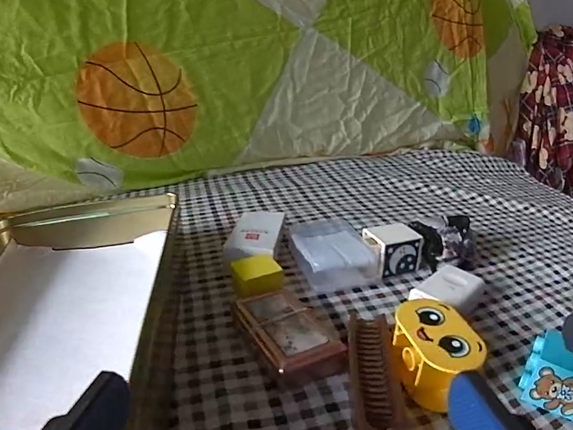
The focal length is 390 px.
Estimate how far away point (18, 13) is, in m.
0.309
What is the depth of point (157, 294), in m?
0.201
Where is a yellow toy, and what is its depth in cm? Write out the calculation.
Pixel: (254, 275)
Edges: (232, 280), (282, 270)
Span in pixels = √((282 - 232)² + (280 - 270)²) = 51 px
True span ≈ 3.5 cm
Distance from the camera = focal length · true span / span in pixels = 390 · 3.5 / 51 = 26.8 cm
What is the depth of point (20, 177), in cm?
42.8
